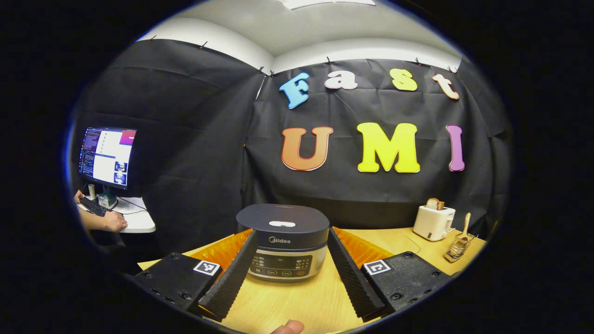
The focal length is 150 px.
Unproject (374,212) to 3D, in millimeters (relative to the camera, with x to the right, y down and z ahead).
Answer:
(390, 249, 632)

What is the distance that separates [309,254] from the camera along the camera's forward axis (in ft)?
0.733

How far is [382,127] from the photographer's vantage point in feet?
2.050

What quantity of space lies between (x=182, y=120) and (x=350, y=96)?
101.8 centimetres

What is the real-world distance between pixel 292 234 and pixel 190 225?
2.751ft

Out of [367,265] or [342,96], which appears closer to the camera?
[367,265]

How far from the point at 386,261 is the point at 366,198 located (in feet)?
2.137

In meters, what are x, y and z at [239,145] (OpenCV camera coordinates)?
(-0.378, -0.169, 0.917)

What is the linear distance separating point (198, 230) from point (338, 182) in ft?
2.939

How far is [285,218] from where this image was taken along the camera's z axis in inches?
11.60

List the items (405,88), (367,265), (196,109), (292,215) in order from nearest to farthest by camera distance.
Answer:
1. (367,265)
2. (292,215)
3. (405,88)
4. (196,109)

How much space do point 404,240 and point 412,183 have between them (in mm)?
308

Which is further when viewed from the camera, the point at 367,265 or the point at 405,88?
the point at 405,88

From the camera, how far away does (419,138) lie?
52.4 cm

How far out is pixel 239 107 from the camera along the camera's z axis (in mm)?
911

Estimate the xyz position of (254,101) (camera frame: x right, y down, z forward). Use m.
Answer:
(-0.325, -0.584, 0.999)

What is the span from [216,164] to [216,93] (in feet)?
1.795

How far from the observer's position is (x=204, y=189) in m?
0.753

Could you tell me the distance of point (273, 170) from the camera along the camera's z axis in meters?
0.833

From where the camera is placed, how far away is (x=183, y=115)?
0.637 m

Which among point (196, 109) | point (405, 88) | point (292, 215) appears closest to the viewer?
point (292, 215)

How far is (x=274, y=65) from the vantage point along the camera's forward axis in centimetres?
118.7

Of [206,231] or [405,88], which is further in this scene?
[206,231]
